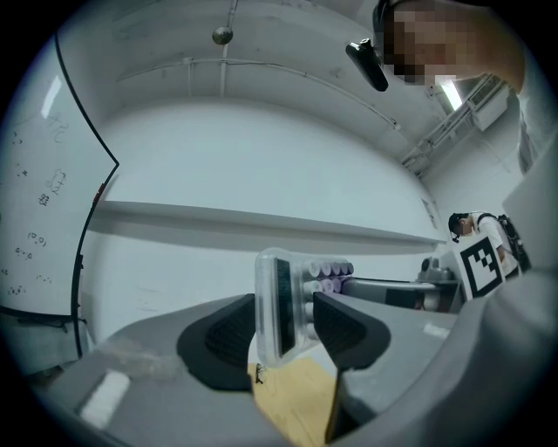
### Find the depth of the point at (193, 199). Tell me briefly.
About 0.541 m from the camera.

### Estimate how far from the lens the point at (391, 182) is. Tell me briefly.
1.231 m.

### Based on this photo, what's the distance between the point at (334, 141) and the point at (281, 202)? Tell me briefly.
Straight line: 1.072 m.

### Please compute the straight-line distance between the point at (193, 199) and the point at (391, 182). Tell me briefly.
1.867 m

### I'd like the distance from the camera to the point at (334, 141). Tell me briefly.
The point at (334, 141) sits about 1.183 m away.

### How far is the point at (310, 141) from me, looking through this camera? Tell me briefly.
1.032 m.

